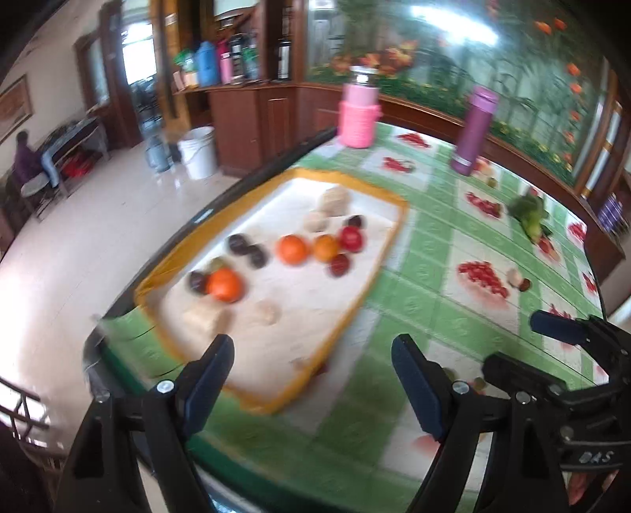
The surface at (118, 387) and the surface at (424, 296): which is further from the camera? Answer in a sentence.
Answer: That's the surface at (424, 296).
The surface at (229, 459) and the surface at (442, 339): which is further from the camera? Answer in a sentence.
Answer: That's the surface at (442, 339).
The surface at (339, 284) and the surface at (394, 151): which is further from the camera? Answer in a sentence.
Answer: That's the surface at (394, 151).
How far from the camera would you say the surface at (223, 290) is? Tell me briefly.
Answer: 0.223 m.
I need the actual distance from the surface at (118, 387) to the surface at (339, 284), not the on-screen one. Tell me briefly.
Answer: Estimated: 0.265 m.
